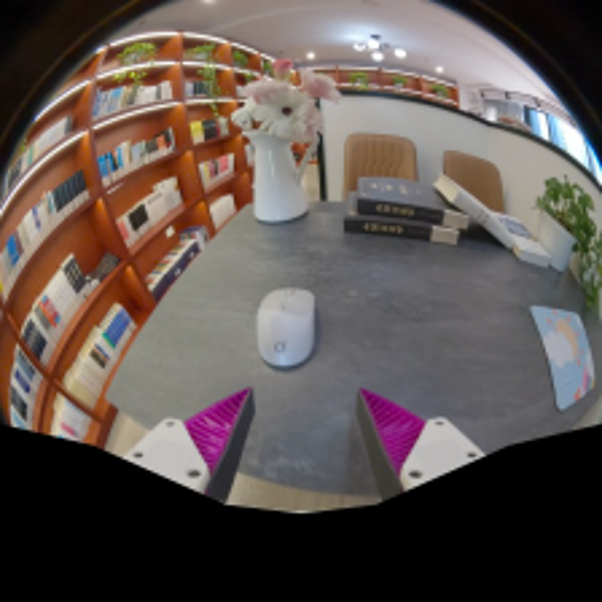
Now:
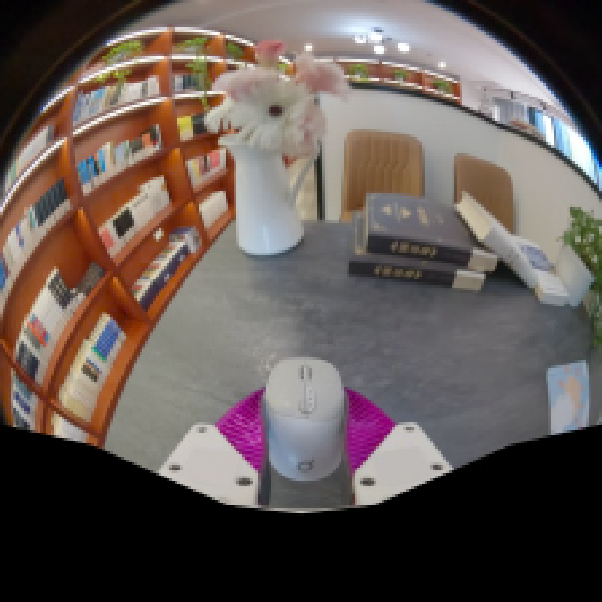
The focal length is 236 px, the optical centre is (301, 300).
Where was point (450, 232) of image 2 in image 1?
[426, 199]
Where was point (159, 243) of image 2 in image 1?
[171, 240]
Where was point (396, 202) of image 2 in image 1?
[382, 181]
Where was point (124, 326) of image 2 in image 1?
[135, 316]
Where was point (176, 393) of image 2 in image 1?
[200, 311]
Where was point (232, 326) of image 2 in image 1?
[251, 264]
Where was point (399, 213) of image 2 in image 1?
[383, 187]
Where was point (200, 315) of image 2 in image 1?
[223, 260]
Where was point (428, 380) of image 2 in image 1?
[411, 295]
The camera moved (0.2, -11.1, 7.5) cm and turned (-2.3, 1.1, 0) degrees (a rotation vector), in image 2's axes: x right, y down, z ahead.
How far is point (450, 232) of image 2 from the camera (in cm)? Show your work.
Match in image 1: (426, 199)
Lens distortion: too large to triangulate
Depth ≈ 32.0 cm
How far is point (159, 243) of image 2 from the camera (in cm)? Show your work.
Match in image 1: (171, 240)
Lens distortion: too large to triangulate
Depth ≈ 153.0 cm
